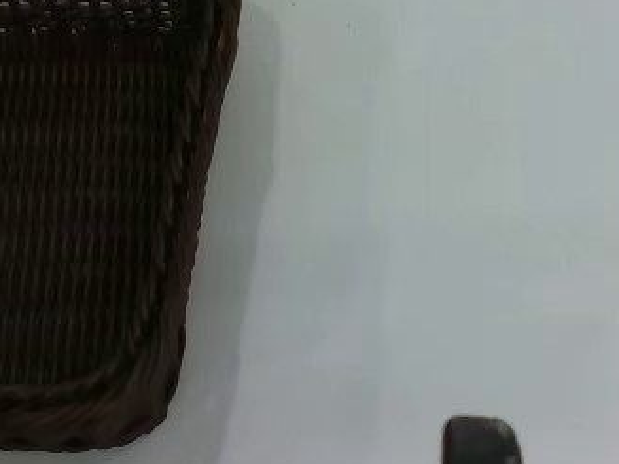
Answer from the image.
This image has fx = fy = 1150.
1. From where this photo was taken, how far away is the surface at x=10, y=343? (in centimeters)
~51.2 cm
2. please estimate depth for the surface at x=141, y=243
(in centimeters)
~53.7 cm
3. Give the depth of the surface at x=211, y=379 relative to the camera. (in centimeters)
~50.3 cm
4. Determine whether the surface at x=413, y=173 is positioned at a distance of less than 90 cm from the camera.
Yes
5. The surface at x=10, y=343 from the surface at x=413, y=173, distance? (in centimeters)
~20.0 cm
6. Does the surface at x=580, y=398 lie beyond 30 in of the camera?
No
